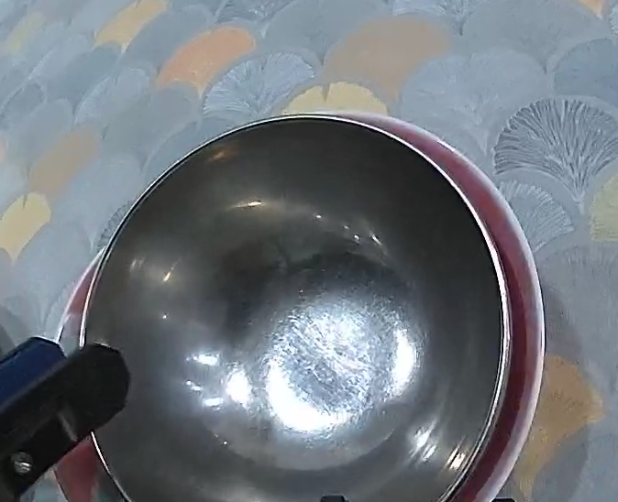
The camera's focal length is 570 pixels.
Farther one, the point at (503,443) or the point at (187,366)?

Farther: the point at (187,366)

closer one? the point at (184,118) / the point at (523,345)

The point at (523,345).

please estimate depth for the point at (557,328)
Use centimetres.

Close to 17.4 cm.

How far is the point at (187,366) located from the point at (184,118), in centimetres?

~15.3 cm

